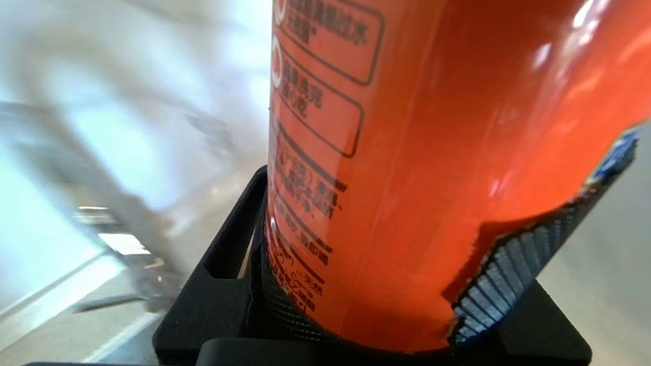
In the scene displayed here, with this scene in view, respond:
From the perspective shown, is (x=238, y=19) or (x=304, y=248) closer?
(x=304, y=248)

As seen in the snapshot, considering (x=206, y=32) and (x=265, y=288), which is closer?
(x=265, y=288)

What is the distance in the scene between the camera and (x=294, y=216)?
6.2 cm

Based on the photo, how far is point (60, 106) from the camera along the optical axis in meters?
0.33

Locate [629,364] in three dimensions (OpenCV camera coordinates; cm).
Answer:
(35.9, 21.5, 41.8)

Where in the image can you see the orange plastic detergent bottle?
(432, 170)

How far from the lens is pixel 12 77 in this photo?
0.971 ft

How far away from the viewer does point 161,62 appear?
37.9 centimetres

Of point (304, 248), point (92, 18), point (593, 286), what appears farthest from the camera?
point (593, 286)

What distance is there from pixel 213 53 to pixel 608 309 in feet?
1.88

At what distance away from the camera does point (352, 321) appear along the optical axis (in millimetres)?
65

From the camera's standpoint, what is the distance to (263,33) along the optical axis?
45.2 centimetres

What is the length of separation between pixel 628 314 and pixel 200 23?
0.60 m

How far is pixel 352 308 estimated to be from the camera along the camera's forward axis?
63 millimetres

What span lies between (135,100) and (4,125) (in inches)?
4.45

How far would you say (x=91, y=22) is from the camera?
0.32 m

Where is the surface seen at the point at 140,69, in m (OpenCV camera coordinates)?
(-0.192, -0.119, 0.365)

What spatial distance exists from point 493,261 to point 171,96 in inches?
16.31
